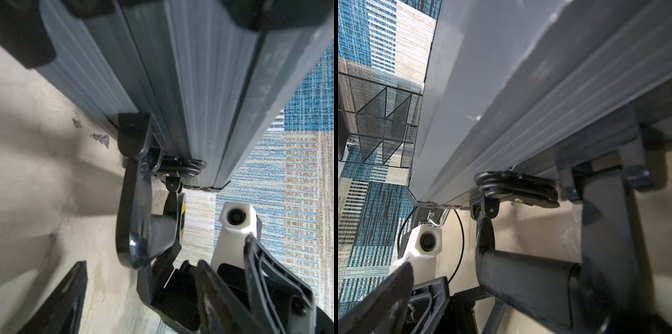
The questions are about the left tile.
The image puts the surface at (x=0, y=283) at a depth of 6 centimetres.
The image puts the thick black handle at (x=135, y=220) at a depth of 7 centimetres.
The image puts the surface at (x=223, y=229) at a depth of 25 centimetres.
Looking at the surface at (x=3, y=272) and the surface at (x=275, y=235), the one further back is the surface at (x=275, y=235).
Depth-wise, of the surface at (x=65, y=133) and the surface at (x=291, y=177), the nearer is the surface at (x=65, y=133).
